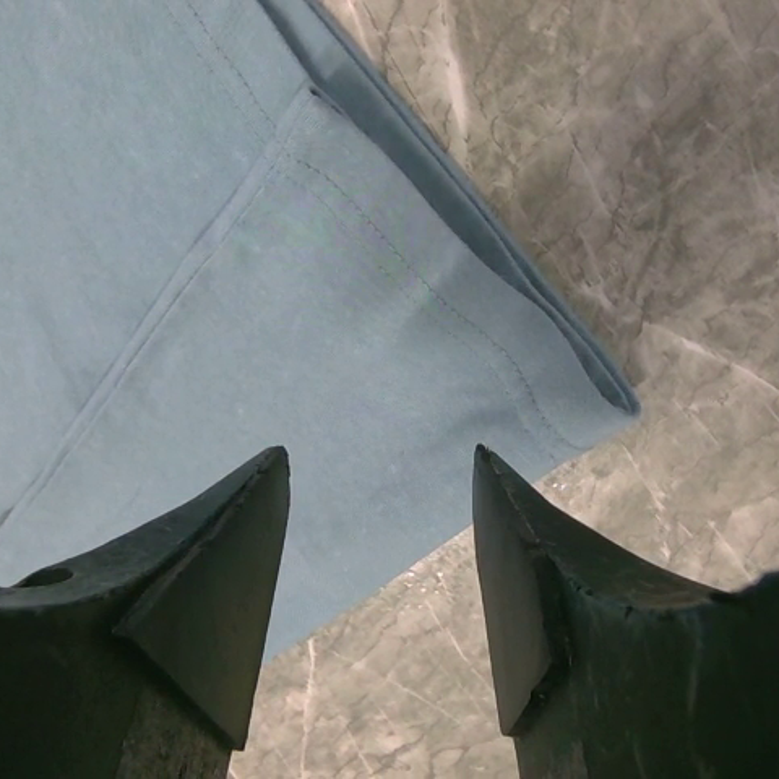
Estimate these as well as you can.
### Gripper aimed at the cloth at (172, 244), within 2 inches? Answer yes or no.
No.

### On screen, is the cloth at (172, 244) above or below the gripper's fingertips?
Above.

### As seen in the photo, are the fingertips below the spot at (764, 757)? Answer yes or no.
No.

